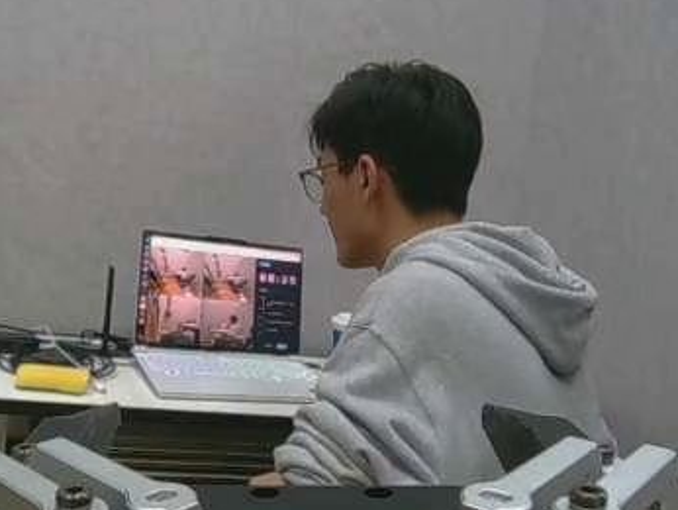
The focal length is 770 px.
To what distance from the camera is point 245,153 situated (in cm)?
172.1

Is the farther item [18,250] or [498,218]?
[498,218]

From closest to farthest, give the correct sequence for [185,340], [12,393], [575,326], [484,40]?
[575,326]
[12,393]
[185,340]
[484,40]

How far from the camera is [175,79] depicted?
164.8 centimetres

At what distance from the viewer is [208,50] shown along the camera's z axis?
5.469 ft

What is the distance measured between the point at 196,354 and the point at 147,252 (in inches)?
8.66

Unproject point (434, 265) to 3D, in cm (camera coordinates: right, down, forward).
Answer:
(9.7, 1.1, 80.8)

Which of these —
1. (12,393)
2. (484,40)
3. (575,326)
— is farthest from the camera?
(484,40)

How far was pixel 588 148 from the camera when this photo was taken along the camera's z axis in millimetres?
1742

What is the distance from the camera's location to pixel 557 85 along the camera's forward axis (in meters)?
1.872

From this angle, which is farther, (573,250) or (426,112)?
(573,250)

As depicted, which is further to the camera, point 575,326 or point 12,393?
point 12,393

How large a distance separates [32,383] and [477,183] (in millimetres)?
1174

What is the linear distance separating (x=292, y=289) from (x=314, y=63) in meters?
0.532

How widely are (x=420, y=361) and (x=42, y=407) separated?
25.95 inches

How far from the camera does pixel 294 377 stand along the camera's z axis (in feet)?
4.808

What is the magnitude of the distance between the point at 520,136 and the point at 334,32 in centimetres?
54.5

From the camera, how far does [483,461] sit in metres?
0.716

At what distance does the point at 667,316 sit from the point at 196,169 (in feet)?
3.246

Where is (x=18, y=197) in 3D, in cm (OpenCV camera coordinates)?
(-67.2, -12.2, 155.6)

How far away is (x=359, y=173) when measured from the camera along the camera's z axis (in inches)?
36.14

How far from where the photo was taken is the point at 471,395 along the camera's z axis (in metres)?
0.738

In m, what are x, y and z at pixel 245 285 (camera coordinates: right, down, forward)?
(-0.191, 0.061, 1.561)
